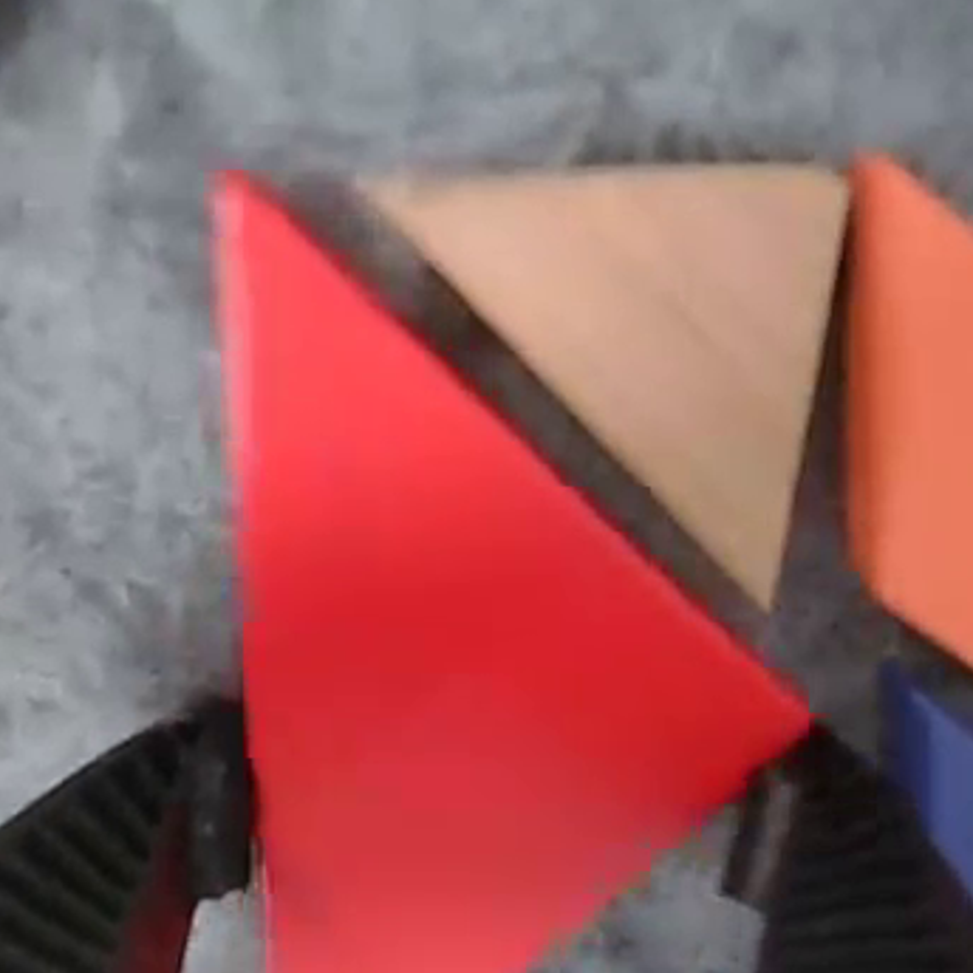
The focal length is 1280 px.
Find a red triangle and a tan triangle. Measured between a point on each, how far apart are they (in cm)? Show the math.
Red triangle: pixel (493, 714), depth ≈ 10.7 cm
Tan triangle: pixel (663, 292), depth ≈ 9.3 cm
Gap in the image plane ≈ 3.4 cm
Depth gap = 10.7 - 9.3 = 1.4 cm
Straight-line distance = √(gap in the image plane² + depth gap²) = √(3.4² + 1.4²) = 3.7 cm
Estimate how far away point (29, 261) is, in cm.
10.0
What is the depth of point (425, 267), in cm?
9.9
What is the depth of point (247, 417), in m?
0.099
